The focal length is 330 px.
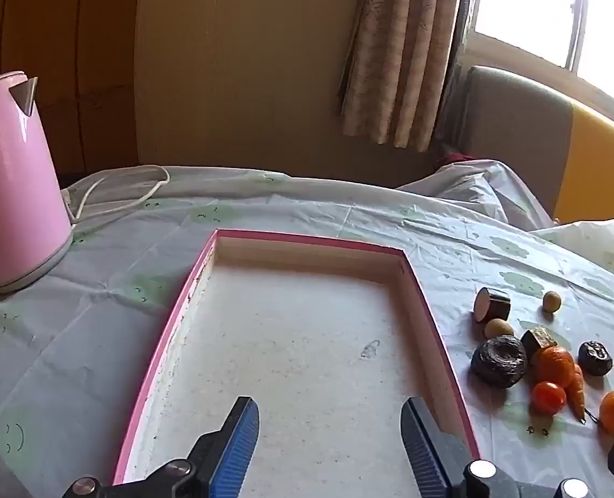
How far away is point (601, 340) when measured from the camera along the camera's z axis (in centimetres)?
27.7

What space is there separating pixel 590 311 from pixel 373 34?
3.317ft

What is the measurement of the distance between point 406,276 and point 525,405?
158 mm

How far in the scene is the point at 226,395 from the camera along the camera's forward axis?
19.2cm

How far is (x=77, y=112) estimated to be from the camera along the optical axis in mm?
1073

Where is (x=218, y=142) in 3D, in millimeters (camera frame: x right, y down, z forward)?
(-402, -499, 1440)

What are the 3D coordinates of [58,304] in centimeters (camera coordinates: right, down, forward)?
(-24.2, 3.9, 25.4)

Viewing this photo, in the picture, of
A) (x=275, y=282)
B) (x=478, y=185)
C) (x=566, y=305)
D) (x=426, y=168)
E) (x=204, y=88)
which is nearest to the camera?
(x=275, y=282)

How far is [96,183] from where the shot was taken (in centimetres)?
50.3

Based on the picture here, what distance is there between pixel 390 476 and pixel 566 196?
1195 mm

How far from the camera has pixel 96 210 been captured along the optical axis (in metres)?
0.42

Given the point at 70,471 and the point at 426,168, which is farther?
the point at 426,168

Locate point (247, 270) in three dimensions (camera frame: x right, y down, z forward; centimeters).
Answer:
(-5.6, 2.0, 31.2)

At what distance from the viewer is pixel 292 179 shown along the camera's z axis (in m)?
0.48

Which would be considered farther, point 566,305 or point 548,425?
point 566,305

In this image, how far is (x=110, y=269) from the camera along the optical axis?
0.30 m

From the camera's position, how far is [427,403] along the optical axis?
20.0 cm

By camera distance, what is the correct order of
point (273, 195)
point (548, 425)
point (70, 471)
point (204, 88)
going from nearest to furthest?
point (70, 471) < point (548, 425) < point (273, 195) < point (204, 88)

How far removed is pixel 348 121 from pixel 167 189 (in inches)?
31.56

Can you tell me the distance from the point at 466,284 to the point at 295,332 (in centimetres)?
21.0

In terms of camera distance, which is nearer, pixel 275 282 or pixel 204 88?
pixel 275 282

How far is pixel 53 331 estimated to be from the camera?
225 mm

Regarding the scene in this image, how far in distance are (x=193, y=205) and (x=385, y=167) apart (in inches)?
38.05
